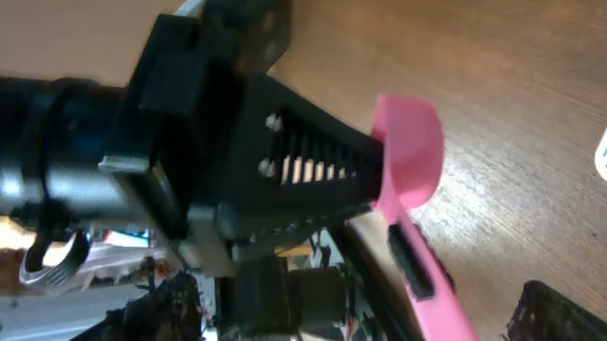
measured depth of the pink scoop near (406, 127) ... 14 centimetres
the pink scoop near (406, 127) left-right relation to gripper ... right
